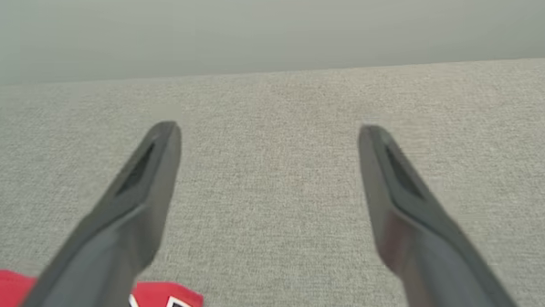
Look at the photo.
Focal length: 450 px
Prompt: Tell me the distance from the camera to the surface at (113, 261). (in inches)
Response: 2.9 inches

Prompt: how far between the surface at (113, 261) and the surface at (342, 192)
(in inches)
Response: 9.5 inches

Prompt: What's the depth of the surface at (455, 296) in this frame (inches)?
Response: 2.8 inches

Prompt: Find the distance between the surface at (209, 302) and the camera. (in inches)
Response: 9.8 inches

